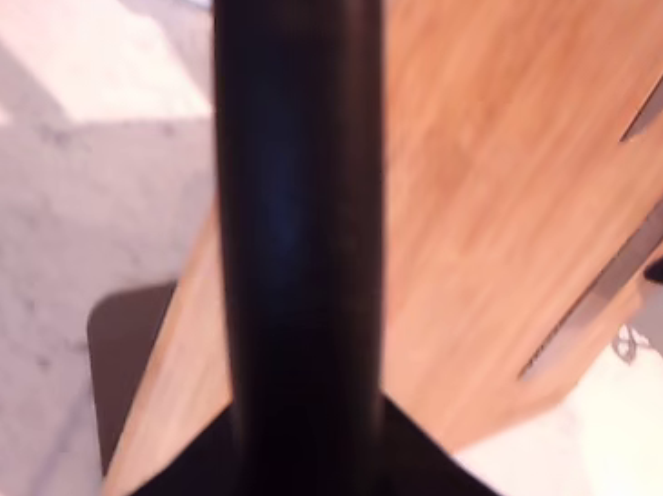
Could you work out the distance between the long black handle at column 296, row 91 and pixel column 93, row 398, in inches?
Roughly 11.8in.
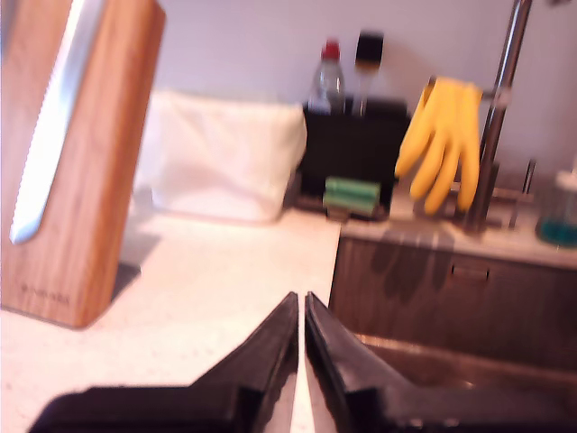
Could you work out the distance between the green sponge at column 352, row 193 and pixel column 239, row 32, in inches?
Roughly 14.3in.
